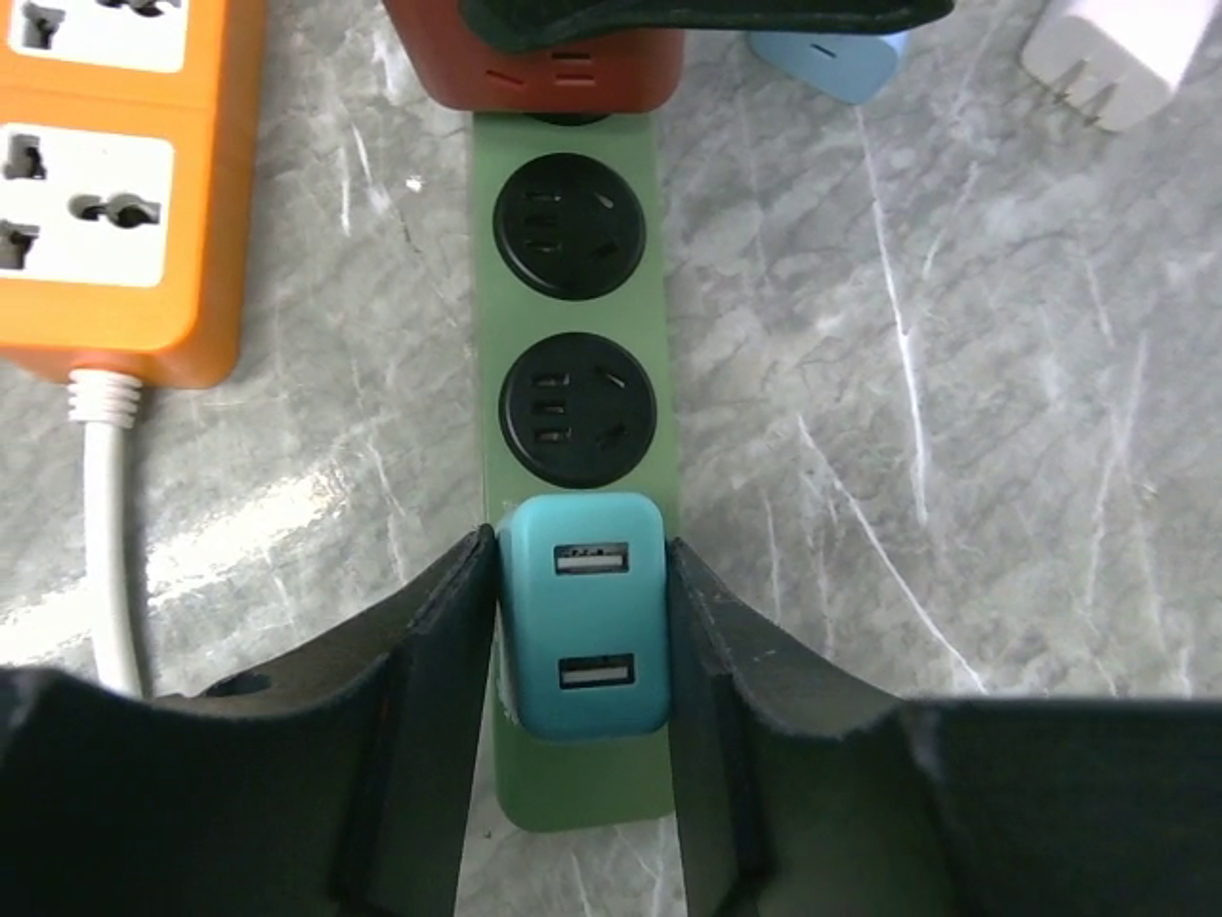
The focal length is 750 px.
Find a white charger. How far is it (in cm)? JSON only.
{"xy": [1116, 58], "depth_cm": 23.4}
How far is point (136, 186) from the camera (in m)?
0.160
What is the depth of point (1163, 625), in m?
0.235
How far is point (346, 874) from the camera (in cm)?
7.0
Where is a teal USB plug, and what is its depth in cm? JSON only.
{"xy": [583, 621], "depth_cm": 12.9}
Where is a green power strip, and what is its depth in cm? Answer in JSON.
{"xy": [571, 325], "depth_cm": 17.5}
